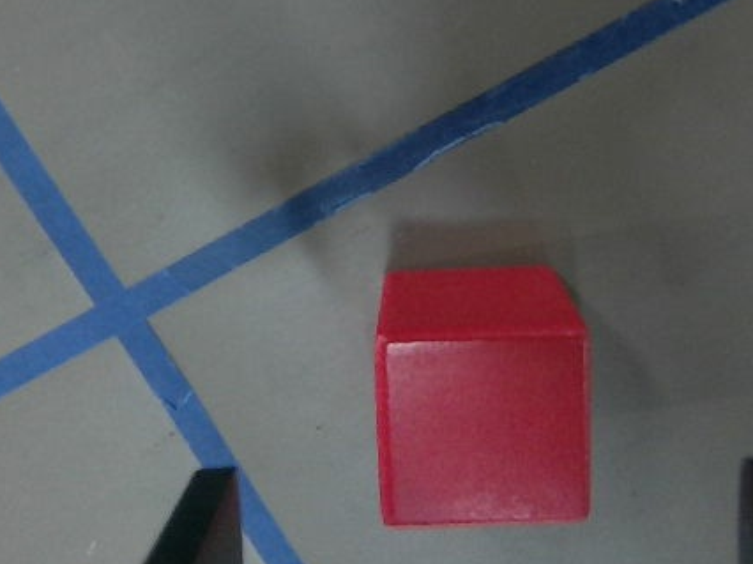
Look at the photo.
Measured along the approach axis, the fingertips are short of the red block at (x=479, y=347) by 2.7 centimetres.
On the wrist cam picture, the red block at (x=479, y=347) is away from where the fingers aim, vertically, by 1.8 centimetres up.
